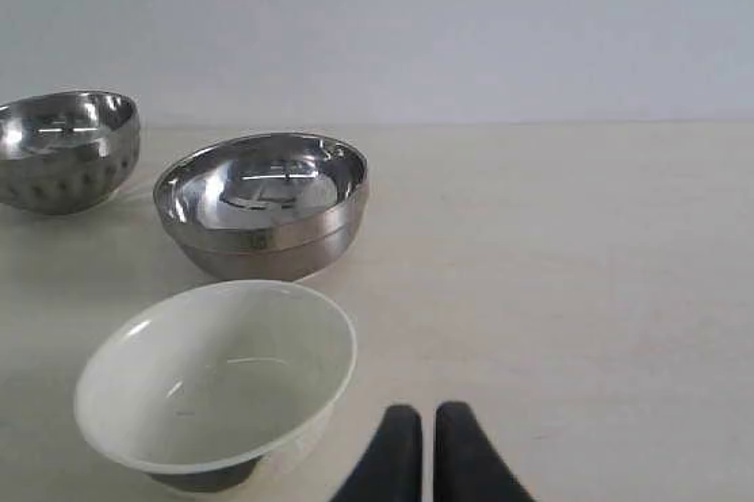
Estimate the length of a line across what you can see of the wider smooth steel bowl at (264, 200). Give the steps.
True size ≈ 13.1 cm
Edge pixels: (154, 207), (364, 207)
Size in the image = 364 - 154 = 210 px
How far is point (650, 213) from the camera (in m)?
0.522
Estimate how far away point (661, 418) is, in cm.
35.0
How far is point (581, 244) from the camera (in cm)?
48.8
